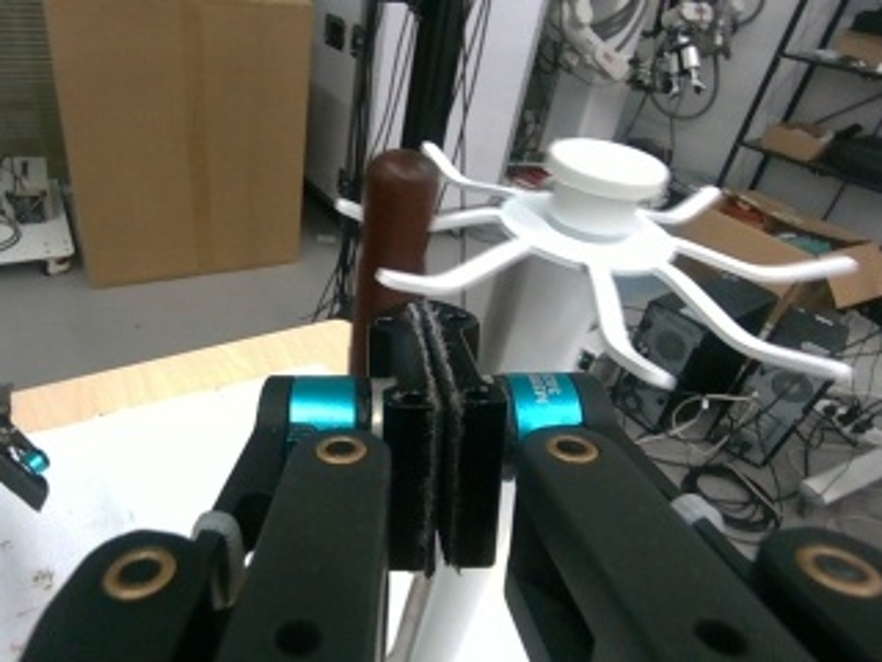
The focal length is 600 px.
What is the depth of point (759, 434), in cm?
154.6
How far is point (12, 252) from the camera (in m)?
1.935
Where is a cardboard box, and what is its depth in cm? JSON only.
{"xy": [177, 70], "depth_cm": 171.0}
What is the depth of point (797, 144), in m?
2.555
